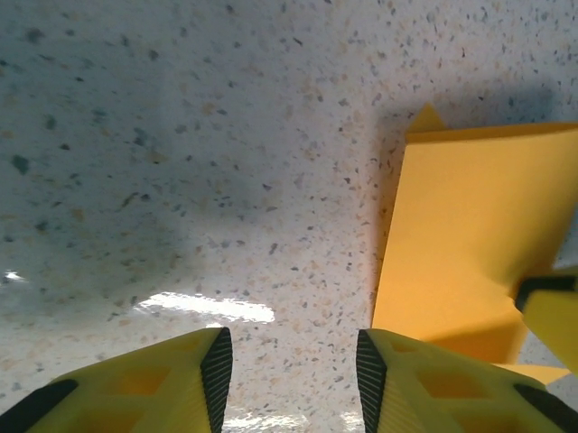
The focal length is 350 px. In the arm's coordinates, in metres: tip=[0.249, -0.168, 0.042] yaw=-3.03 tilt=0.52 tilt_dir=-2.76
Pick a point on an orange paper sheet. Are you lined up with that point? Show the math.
Orange paper sheet: pixel (486, 200)
Where the gripper would land: (247, 287)
Error right in the image: about 0.093 m
Error up in the image: about 0.023 m
Image right, in the arm's axes = (cos(yaw), sin(yaw)) = (cos(-3.03), sin(-3.03)) = (-0.994, -0.111)
Image up, in the arm's axes = (-sin(yaw), cos(yaw)) = (0.111, -0.994)
Move = error right * image right + error up * image up = 0.093 * (-0.994, -0.111) + 0.023 * (0.111, -0.994) = (-0.090, -0.033) m
New position = tip + move = (0.249, -0.168) + (-0.090, -0.033) = (0.159, -0.201) m
Distance to move = sqrt((-0.090)^2 + (-0.033)^2) = 0.096 m
Lined up (within 0.02 m)? 0.096 >= 0.02, so no
